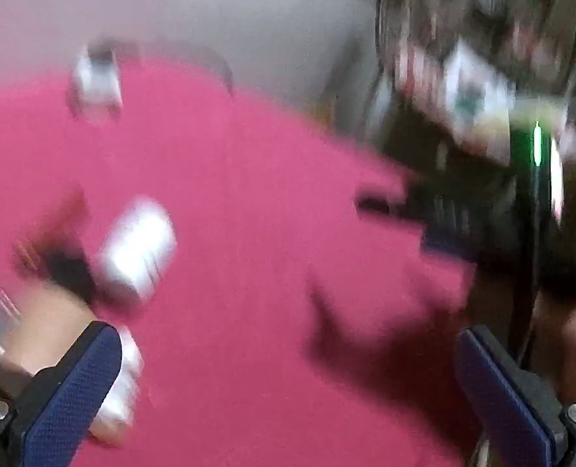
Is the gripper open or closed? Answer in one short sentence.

The gripper is open, with its two fingers wide apart.

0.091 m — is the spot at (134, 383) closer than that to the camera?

No.

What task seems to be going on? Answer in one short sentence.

The gripper seems to be moving over a table with small items on it, but the exact task isn't clear.

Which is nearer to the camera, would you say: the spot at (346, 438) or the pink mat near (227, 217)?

The spot at (346, 438).

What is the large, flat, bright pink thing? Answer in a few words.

A pink tabletop or table covering

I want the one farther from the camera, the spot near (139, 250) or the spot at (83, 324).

The spot near (139, 250).

